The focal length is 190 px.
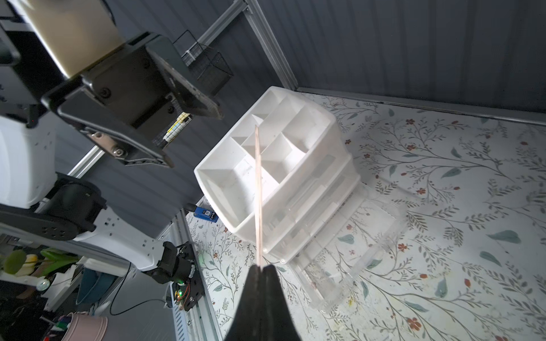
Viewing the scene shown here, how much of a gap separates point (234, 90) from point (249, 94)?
69 millimetres

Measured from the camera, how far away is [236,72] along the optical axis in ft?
2.521

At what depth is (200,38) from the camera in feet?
2.158

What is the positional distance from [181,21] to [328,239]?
29.26 inches

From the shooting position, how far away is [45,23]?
5.03 inches

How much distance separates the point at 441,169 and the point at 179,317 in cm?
73.6

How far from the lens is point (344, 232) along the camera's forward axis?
0.418m

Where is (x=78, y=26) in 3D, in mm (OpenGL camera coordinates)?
(-135, 95, -138)

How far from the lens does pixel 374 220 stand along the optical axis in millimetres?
397

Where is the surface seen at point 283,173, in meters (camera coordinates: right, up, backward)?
(0.033, -0.010, -0.330)

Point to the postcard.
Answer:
(258, 192)

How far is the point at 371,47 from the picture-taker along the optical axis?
0.493 m

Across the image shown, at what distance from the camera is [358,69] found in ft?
1.879

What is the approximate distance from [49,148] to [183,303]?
1.567ft

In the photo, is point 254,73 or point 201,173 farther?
point 254,73

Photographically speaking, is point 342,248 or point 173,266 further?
point 173,266

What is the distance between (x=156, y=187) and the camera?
0.759 meters

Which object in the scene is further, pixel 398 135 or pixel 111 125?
pixel 398 135

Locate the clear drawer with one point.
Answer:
(354, 251)
